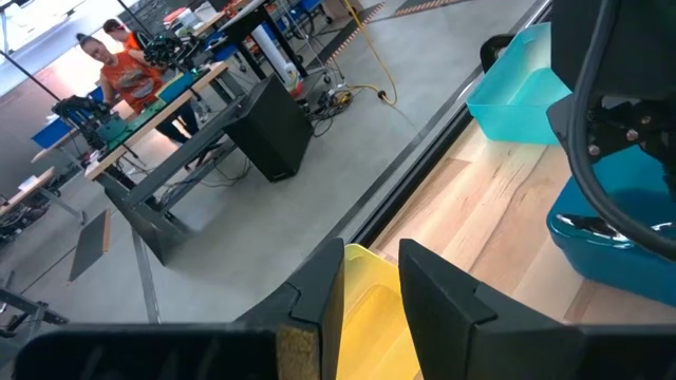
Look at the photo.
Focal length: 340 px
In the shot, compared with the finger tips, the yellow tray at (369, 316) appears lower.
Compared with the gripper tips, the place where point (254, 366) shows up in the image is lower.
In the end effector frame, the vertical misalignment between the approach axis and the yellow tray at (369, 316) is 205mm down.
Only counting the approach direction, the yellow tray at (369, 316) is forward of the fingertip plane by 216mm.
